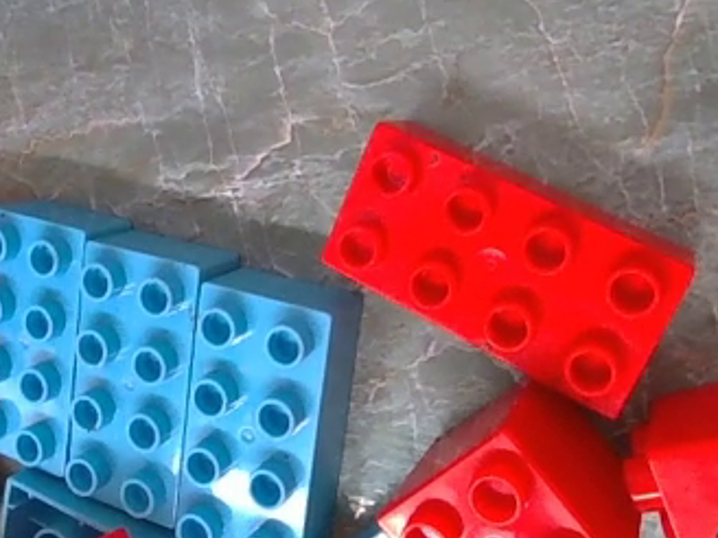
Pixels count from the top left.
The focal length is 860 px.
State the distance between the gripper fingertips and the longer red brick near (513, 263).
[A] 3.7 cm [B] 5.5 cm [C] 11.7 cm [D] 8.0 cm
[D] 8.0 cm
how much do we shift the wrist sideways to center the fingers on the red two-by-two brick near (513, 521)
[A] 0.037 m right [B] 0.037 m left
[A] 0.037 m right
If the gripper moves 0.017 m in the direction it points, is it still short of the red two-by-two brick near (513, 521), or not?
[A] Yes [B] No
[A] Yes
